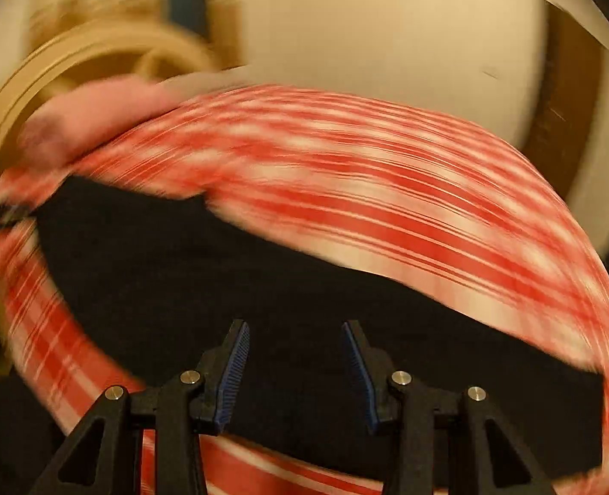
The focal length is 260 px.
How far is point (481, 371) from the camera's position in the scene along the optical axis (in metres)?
0.179

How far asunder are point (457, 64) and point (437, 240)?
2.141m

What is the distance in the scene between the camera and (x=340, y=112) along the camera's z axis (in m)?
0.858

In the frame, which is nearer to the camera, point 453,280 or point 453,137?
point 453,280

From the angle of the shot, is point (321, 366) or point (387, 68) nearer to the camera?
point (321, 366)

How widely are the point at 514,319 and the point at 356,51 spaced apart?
2226 millimetres

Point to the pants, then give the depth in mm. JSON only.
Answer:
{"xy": [205, 289], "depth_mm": 236}

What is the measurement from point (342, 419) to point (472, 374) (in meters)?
0.125

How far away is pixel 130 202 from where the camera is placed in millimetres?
317

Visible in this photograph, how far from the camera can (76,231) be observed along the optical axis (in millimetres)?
268

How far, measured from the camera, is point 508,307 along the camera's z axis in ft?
0.772

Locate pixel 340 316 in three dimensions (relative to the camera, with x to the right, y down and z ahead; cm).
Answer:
(3.1, 5.9, 22.1)

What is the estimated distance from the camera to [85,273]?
23.2 cm

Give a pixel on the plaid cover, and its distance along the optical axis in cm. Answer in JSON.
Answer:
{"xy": [419, 204], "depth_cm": 38.7}

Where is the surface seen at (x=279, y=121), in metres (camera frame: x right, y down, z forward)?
(-0.069, -0.365, 0.701)

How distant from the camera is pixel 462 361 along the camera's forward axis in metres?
0.188

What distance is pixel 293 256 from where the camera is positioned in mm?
272

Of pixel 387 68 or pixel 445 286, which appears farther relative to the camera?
pixel 387 68

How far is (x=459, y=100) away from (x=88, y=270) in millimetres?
2437
